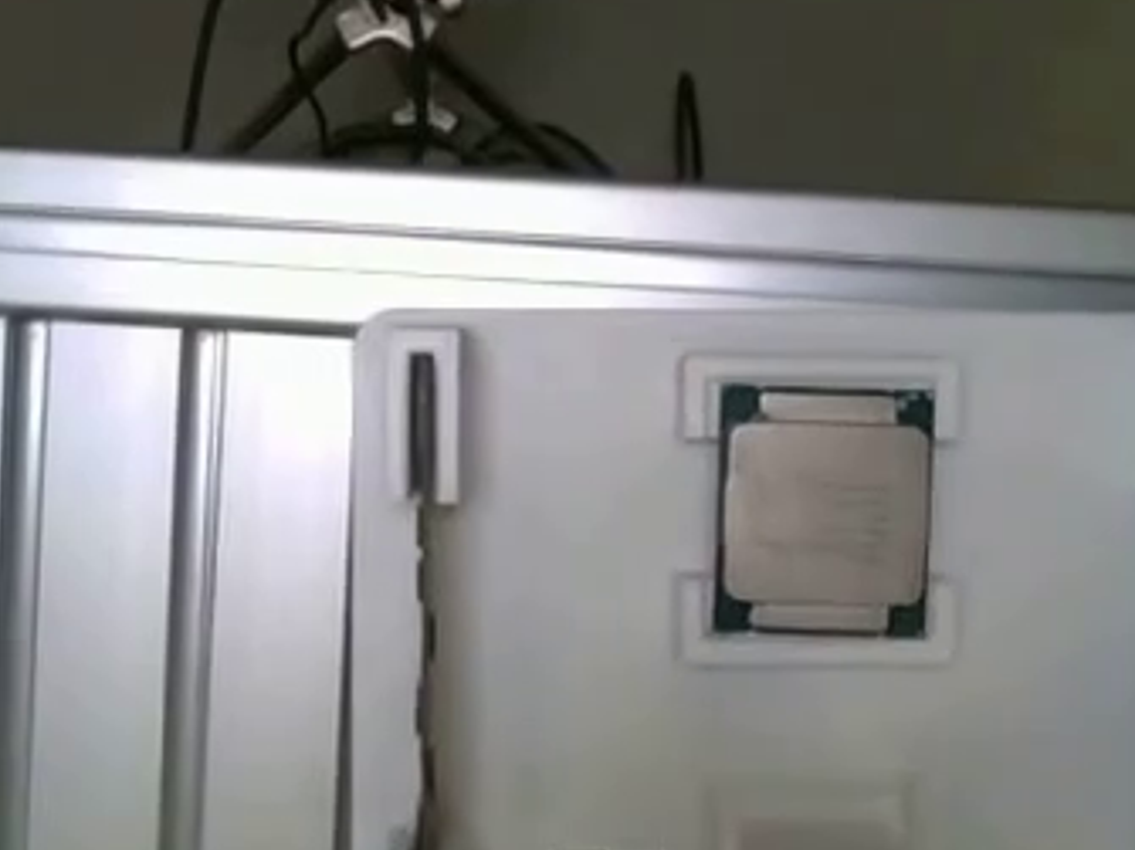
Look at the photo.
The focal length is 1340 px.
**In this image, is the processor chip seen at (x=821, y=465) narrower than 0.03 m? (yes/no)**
no

